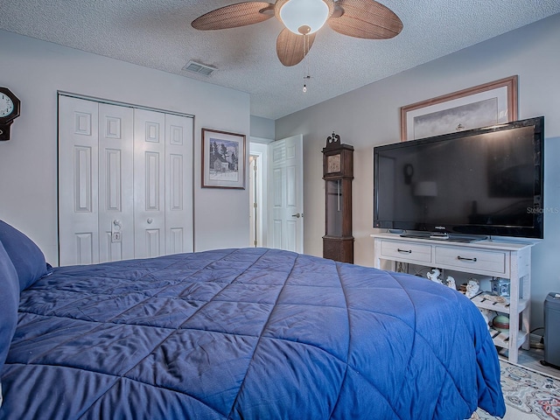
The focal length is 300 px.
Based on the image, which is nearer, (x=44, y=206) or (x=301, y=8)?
(x=301, y=8)

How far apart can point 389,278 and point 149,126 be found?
288cm

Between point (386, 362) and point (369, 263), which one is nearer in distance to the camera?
point (386, 362)

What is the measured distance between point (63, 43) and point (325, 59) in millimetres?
2348

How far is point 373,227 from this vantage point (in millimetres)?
3334

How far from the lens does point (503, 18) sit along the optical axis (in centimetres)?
225

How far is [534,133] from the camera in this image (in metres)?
2.06

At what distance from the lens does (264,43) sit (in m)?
2.59

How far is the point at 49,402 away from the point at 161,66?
128 inches

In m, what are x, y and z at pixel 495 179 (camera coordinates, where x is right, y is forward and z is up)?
(1.65, 2.28, 0.23)

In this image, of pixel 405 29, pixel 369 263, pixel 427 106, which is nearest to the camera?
pixel 405 29

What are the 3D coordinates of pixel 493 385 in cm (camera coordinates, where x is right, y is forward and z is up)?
(81, 113, -67)

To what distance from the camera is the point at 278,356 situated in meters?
0.69

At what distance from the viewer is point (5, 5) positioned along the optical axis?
2109 millimetres

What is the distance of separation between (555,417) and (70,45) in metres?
4.27

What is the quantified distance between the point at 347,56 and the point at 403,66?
654 millimetres

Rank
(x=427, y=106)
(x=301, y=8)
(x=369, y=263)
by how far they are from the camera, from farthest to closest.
(x=369, y=263)
(x=427, y=106)
(x=301, y=8)

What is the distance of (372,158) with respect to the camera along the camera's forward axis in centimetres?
348

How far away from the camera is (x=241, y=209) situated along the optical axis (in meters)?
3.76

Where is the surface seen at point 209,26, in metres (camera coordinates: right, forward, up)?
(-0.44, 1.86, 1.15)

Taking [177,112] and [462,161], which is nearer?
[462,161]

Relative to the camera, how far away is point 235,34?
247 cm

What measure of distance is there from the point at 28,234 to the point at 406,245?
3.26 meters
